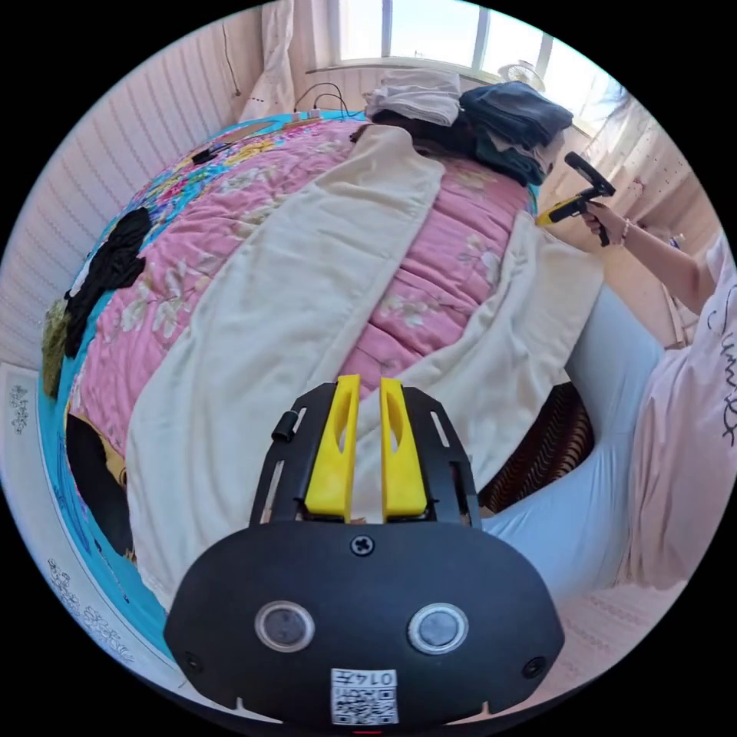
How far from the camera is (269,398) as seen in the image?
0.708 ft

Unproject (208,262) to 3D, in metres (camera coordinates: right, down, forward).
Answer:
(-0.271, -0.188, 0.271)

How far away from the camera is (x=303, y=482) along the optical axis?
0.066m

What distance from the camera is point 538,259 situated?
0.994 ft

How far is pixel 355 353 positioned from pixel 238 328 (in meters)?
0.155

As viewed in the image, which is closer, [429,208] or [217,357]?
[217,357]

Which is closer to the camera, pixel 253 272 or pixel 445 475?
pixel 445 475

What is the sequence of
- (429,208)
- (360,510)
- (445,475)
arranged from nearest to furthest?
(445,475) → (360,510) → (429,208)

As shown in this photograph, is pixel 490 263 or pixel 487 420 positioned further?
pixel 490 263

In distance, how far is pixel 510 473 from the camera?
37.2 cm

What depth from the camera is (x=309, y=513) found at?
2.39 inches

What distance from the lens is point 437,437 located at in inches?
3.29

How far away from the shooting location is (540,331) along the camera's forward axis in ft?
0.845

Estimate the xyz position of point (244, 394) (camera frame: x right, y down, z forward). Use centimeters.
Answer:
(-14.0, 2.0, 21.5)

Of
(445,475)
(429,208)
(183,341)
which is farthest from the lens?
(429,208)

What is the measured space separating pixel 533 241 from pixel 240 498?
0.609m

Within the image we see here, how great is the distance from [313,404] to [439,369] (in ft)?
0.544

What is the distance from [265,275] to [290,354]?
0.132 meters

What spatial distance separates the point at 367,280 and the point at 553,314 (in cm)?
30.9

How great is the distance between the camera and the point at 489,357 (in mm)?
236

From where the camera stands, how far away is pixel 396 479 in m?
0.069

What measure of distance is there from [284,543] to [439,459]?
0.059 meters

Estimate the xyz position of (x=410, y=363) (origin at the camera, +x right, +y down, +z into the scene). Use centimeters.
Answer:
(4.2, -1.3, 22.8)
